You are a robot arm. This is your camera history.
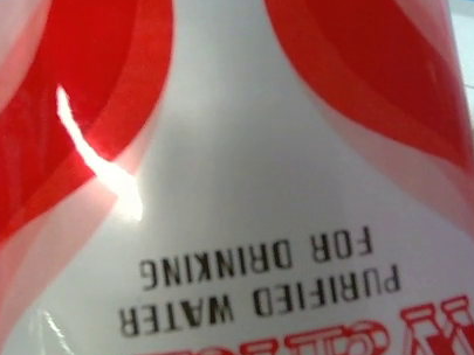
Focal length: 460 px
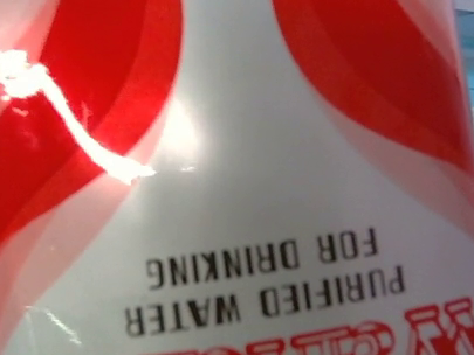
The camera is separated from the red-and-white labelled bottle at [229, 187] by 2.1 inches.
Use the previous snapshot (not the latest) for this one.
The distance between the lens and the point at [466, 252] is 2.4 inches.
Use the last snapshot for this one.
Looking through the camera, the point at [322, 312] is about 2.1 inches away.
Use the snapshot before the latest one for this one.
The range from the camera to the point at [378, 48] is 2.4 inches.
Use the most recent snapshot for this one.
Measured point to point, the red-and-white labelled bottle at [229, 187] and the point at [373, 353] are 1.0 inches apart.
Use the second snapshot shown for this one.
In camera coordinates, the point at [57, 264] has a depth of 2.2 inches.
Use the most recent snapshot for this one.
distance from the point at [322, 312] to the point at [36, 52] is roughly 1.9 inches
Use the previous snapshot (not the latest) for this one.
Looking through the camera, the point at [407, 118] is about 2.4 inches away.
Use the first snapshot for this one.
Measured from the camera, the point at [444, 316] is 2.3 inches away.
